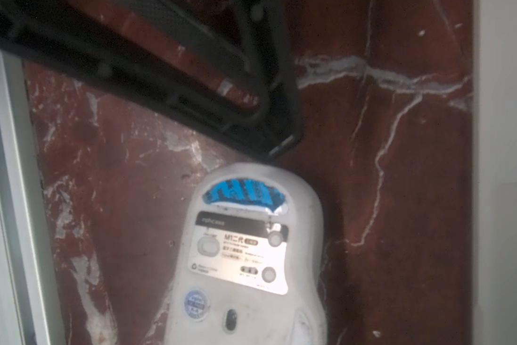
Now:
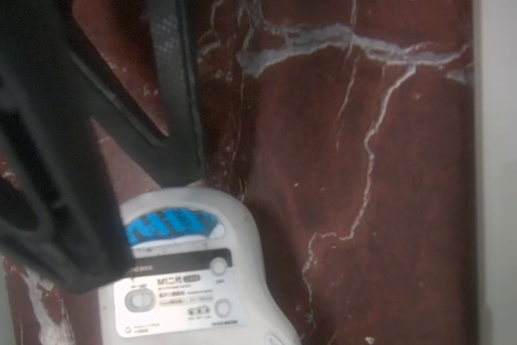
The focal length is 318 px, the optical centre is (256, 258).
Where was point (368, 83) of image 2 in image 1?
[379, 109]
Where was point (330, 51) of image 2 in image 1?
[346, 80]
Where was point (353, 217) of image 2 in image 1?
[364, 226]
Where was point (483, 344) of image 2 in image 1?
[476, 339]
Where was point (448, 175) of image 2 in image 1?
[449, 191]
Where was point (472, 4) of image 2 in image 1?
[473, 42]
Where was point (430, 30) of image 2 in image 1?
[435, 63]
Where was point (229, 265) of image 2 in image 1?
moved
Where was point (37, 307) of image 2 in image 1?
[85, 299]
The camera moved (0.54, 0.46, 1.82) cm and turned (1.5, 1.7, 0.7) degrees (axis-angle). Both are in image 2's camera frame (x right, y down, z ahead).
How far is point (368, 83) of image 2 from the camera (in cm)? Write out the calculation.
Match in image 1: (379, 109)
Lens distortion: small, but non-square pixels can throw off triangulation
Depth ~ 11.2 cm
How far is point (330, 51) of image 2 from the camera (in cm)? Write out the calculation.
Match in image 1: (346, 80)
Lens distortion: small, but non-square pixels can throw off triangulation
Depth ~ 11.3 cm
